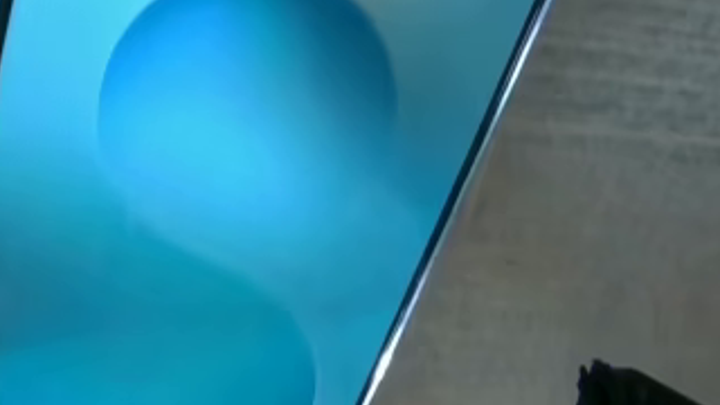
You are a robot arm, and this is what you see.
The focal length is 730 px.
Pixel (370, 338) nearer to the lens than pixel (709, 293)?
yes
Pixel (372, 41) nearer to the lens than pixel (448, 307)?
yes
Pixel (446, 354) nearer to the lens than pixel (241, 361)?
no
Depth estimate for pixel (644, 192), please. Tell me briefly.
Along the camera's viewing axis, pixel (644, 192) is 5 inches out.
What's the straight distance from pixel (372, 41) over to pixel (709, 293)? Tell me briefly.
distance from pixel (372, 41) to pixel (709, 293) is roughly 4 inches
